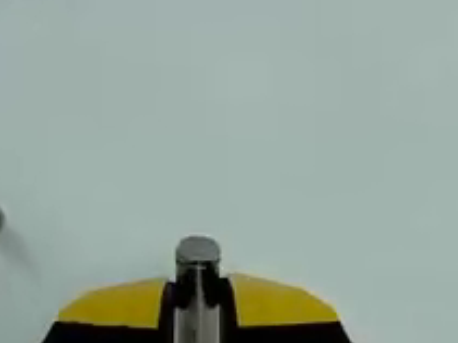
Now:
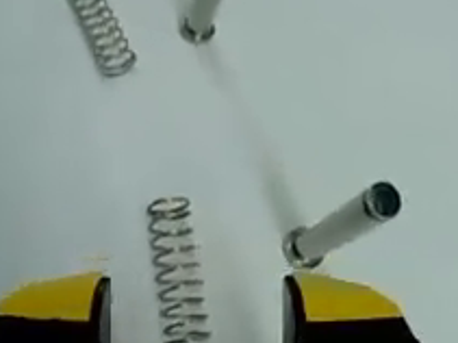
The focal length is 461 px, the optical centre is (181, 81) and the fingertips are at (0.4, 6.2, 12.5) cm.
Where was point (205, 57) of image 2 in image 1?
[2, 246]
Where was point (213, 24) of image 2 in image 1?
out of view
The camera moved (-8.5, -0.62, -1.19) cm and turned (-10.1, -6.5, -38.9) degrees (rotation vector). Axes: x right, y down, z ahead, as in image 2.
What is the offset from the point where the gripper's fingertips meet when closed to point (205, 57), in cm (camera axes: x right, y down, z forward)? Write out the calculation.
Match in image 1: (2, 246)
Lens distortion: too large to triangulate
Estimated depth: about 20.6 cm
Right of the camera = (x - centre x) * depth / focal length = (205 - 181) * 20.6 / 461 = 1.1 cm
Down from the camera = (y - centre y) * depth / focal length = (57 - 81) * 20.6 / 461 = -1.1 cm
Offset = (right, down, depth) - fingertips = (1.1, -1.1, 20.6) - (0.4, 6.2, 12.5) = (0.7, -7.3, 8.1) cm
Is that point where the fingertips would close? no
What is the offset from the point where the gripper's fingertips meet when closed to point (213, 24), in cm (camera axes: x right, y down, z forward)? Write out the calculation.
Match in image 1: out of view, so can't triangulate
Estimated depth: about 21.9 cm
Right of the camera = (x - centre x) * depth / focal length = (213 - 181) * 21.9 / 461 = 1.5 cm
Down from the camera = (y - centre y) * depth / focal length = (24 - 81) * 21.9 / 461 = -2.7 cm
Offset = (right, down, depth) - fingertips = (1.5, -2.7, 21.9) - (0.4, 6.2, 12.5) = (1.1, -8.9, 9.4) cm
Is that point where the fingertips would close? no
